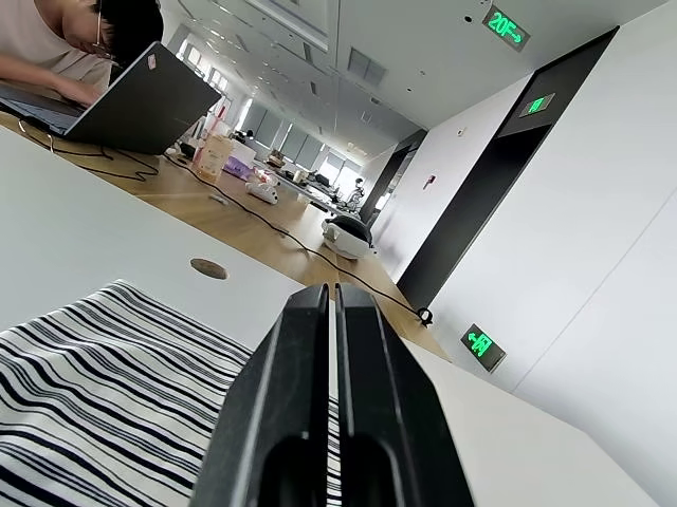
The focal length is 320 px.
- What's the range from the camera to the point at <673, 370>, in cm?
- about 82.7 centimetres
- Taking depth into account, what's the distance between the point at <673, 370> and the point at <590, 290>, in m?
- about 0.415 metres
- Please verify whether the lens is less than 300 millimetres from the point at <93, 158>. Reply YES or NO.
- NO
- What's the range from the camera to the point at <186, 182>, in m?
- about 0.762 metres
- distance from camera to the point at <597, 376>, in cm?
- about 102.1 centimetres
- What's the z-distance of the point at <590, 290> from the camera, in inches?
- about 46.9 inches
